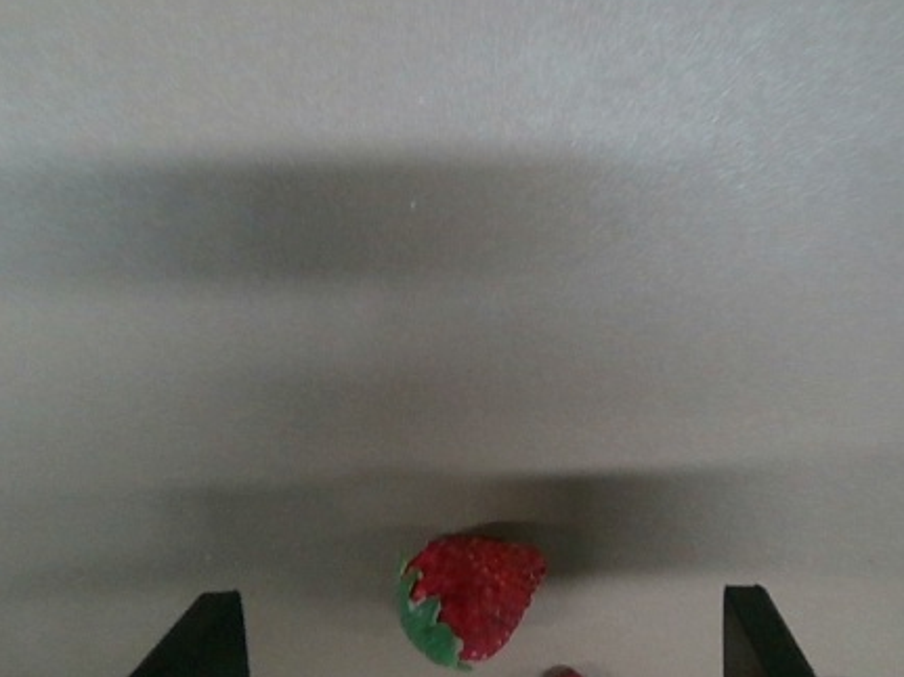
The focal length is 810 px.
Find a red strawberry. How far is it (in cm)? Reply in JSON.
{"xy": [466, 590], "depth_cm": 20.0}
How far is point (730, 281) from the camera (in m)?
0.21
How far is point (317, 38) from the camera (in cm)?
19.2
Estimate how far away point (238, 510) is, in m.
0.21
